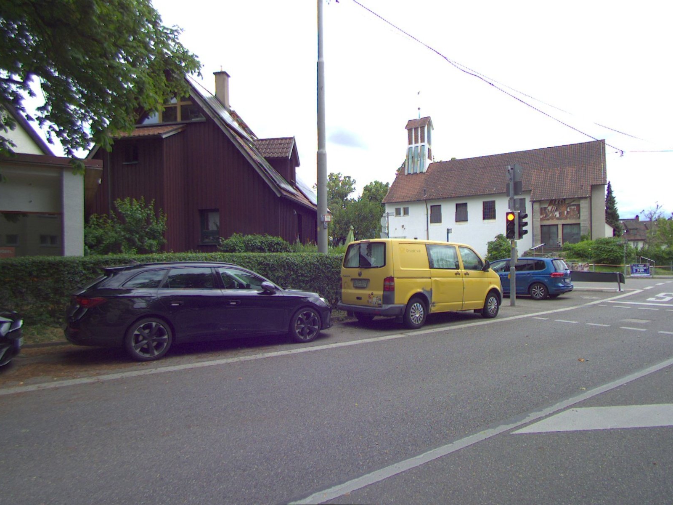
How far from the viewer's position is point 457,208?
52.0 meters

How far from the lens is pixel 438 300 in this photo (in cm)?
974

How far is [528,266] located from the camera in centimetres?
1645

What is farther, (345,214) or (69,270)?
(345,214)

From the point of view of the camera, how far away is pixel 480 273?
35.7 ft

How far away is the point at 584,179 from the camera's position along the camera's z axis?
1740 inches

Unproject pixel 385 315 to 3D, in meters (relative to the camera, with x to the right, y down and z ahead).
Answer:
(1.28, 1.58, 10.72)

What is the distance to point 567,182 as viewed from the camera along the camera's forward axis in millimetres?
44797

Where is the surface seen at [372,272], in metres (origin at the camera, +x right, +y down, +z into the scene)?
(0.78, 0.43, 9.04)

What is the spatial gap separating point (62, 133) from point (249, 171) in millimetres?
8698

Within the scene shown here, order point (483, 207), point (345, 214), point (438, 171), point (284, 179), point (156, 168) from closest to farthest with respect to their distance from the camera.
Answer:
point (156, 168)
point (284, 179)
point (345, 214)
point (483, 207)
point (438, 171)

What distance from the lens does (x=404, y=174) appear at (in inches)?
2336

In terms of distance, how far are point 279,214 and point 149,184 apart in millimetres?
4934

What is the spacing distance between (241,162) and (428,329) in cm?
1060

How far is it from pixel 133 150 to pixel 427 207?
41.9 metres

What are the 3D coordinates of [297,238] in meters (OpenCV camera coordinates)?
(-1.82, -0.63, 19.38)

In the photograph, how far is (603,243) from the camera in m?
34.1

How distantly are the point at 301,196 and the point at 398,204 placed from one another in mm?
38021

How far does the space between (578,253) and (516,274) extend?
26053mm

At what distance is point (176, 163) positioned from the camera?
1636 cm

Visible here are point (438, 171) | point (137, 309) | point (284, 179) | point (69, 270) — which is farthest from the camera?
point (438, 171)

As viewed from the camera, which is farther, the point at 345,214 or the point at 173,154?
the point at 345,214

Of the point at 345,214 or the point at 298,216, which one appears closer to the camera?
the point at 298,216
